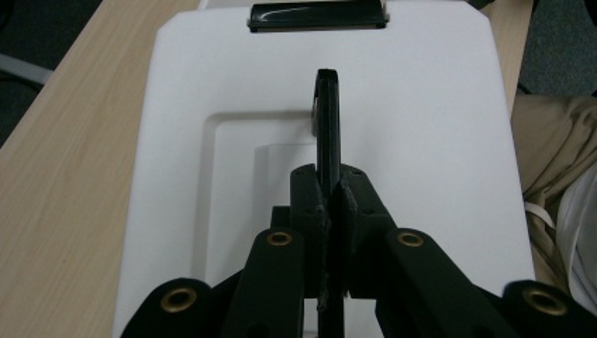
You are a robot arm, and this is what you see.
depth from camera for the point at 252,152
12.9 centimeters.
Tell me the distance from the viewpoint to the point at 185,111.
13.1 centimeters.
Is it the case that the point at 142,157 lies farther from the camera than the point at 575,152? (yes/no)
No.
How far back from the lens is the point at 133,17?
45.8 centimeters.
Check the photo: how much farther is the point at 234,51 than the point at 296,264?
7.8 centimeters.
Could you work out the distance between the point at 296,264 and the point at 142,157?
9.3 centimeters.
